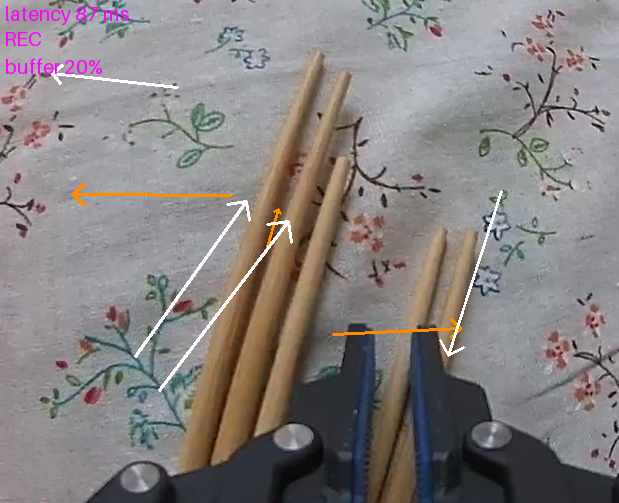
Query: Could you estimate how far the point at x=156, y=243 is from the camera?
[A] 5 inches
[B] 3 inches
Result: A
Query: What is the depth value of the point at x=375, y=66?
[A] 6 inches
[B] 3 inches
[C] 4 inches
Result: A
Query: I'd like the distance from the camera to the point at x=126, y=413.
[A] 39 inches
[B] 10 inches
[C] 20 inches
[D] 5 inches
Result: D
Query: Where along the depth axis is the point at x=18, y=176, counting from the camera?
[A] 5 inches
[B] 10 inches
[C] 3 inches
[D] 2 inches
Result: A
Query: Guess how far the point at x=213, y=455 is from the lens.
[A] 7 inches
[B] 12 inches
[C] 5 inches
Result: C
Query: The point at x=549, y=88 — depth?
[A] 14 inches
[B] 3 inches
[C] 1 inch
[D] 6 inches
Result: D
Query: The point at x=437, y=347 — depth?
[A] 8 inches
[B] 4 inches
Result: B
